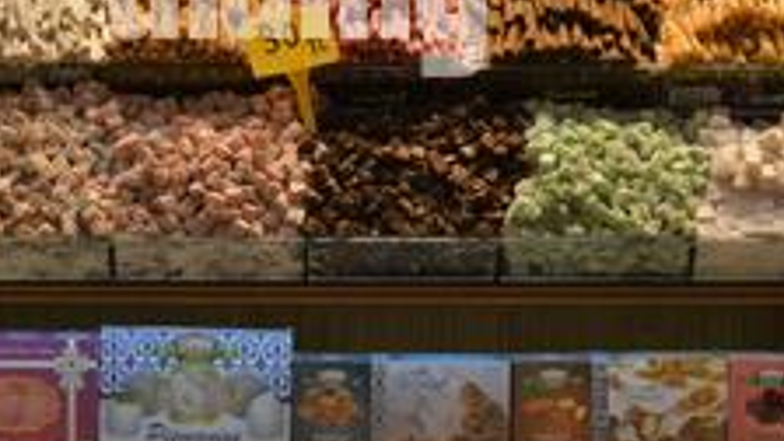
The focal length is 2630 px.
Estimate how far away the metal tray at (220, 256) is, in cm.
385.5
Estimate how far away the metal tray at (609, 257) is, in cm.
384.2
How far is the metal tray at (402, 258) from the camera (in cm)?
384.6
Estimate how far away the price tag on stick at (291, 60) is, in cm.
393.0
